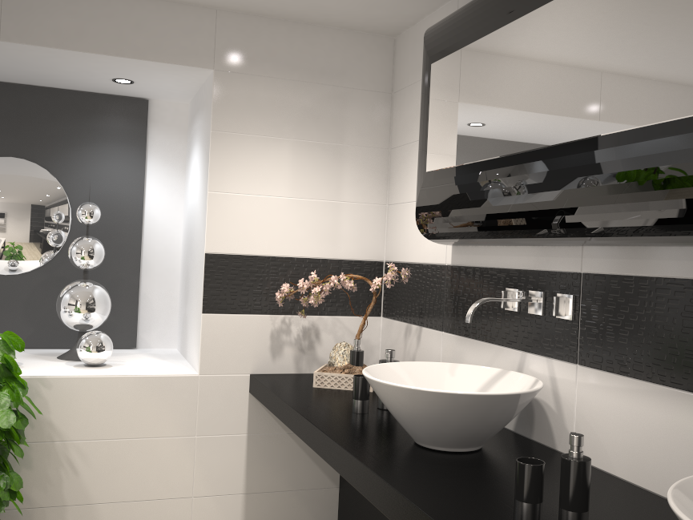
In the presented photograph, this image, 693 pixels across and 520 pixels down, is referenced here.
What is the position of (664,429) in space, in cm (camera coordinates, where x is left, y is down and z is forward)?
(-81, 43, 182)

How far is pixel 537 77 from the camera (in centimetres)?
195

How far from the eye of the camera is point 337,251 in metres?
3.47

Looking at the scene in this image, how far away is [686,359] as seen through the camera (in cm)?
177

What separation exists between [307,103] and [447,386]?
161 cm

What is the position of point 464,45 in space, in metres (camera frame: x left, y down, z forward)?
(-0.39, -0.71, 2.36)

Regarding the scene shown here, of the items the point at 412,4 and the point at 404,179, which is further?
the point at 404,179

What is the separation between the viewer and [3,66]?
3.35 metres

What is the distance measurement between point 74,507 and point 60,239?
1.42 meters

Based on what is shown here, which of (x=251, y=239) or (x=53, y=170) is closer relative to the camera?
(x=251, y=239)

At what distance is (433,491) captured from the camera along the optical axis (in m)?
1.77

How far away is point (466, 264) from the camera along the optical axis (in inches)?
110

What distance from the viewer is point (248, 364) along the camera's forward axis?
3.33 metres

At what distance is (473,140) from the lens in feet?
7.45

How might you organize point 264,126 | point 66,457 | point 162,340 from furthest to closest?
point 162,340 > point 264,126 > point 66,457

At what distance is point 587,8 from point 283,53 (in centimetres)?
185

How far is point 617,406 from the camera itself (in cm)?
199

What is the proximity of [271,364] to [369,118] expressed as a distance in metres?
1.29

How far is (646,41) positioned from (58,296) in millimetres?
3206

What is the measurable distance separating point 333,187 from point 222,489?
1.51 meters

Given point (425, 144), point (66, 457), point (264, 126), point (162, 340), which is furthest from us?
point (162, 340)

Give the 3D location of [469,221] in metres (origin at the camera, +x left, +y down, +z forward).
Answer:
(-0.41, -0.13, 2.39)

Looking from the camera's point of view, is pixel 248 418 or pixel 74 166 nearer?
pixel 248 418
